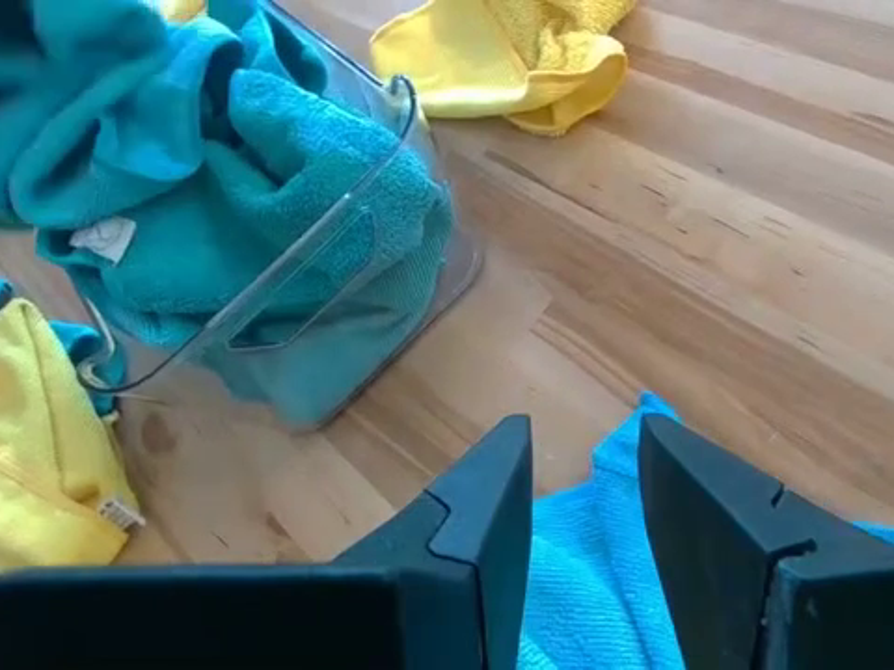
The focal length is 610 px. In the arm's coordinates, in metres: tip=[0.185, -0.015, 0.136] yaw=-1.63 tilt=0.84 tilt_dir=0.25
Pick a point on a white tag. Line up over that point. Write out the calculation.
White tag: at (105, 239)
Going straight down, the gripper lands at: (683, 532)
Gap right in the image ~ -0.213 m
Gap up in the image ~ 0.112 m
Image right, in the arm's axes = (cos(yaw), sin(yaw)) = (cos(-1.63), sin(-1.63)) = (-0.059, -0.998)
Image up, in the arm's axes = (-sin(yaw), cos(yaw)) = (0.998, -0.059)
Move = gap right * image right + gap up * image up = -0.213 * (-0.059, -0.998) + 0.112 * (0.998, -0.059) = (0.124, 0.206) m
Target = tip + move = (0.185, -0.015) + (0.124, 0.206) = (0.309, 0.191) m
Length of the move = sqrt(0.124**2 + 0.206**2) = 0.240 m
Lined up before moving (within 0.02 m)? 0.240 >= 0.02, so no
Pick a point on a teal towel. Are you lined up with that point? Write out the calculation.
Teal towel: at (596, 624)
Going straight down, the gripper lands at: (683, 532)
Gap right in the image ~ -0.030 m
Gap up in the image ~ -0.033 m
Image right, in the arm's axes = (cos(yaw), sin(yaw)) = (cos(-1.63), sin(-1.63)) = (-0.059, -0.998)
Image up, in the arm's axes = (-sin(yaw), cos(yaw)) = (0.998, -0.059)
Move = gap right * image right + gap up * image up = -0.030 * (-0.059, -0.998) + (-0.033) * (0.998, -0.059) = (-0.031, 0.032) m
Target = tip + move = (0.185, -0.015) + (-0.031, 0.032) = (0.154, 0.017) m
Length of the move = sqrt((-0.031)**2 + 0.032**2) = 0.045 m
Lined up (within 0.02 m)? 0.045 >= 0.02, so no
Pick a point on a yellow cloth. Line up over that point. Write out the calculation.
Yellow cloth: at (485, 47)
Going straight down, the gripper lands at: (683, 532)
Gap right in the image ~ -0.089 m
Gap up in the image ~ 0.287 m
Image right, in the arm's axes = (cos(yaw), sin(yaw)) = (cos(-1.63), sin(-1.63)) = (-0.059, -0.998)
Image up, in the arm's axes = (-sin(yaw), cos(yaw)) = (0.998, -0.059)
Move = gap right * image right + gap up * image up = -0.089 * (-0.059, -0.998) + 0.287 * (0.998, -0.059) = (0.292, 0.072) m
Target = tip + move = (0.185, -0.015) + (0.292, 0.072) = (0.477, 0.057) m
Length of the move = sqrt(0.292**2 + 0.072**2) = 0.301 m
Lined up before moving (within 0.02 m)? 0.301 >= 0.02, so no
